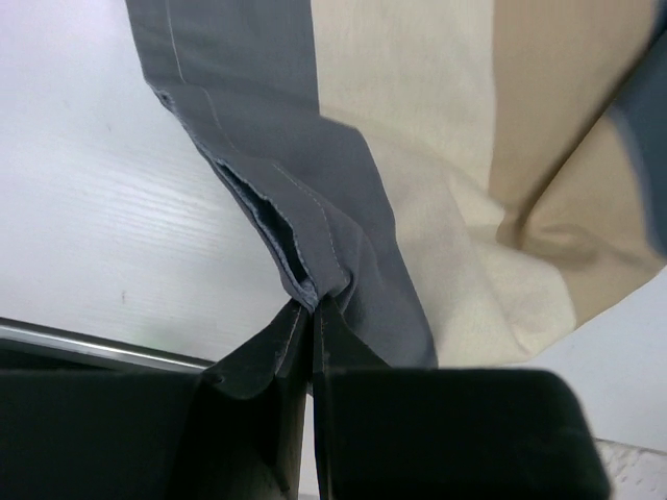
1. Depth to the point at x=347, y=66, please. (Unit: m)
Roughly 0.233 meters
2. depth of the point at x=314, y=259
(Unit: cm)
Roughly 14.3 centimeters
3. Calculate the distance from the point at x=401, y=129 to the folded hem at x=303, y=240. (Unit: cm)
Roughly 13.9 centimeters
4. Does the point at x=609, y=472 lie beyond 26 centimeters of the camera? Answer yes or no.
Yes
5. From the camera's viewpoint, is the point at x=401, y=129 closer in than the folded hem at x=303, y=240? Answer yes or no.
No
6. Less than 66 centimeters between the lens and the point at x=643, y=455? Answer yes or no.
Yes
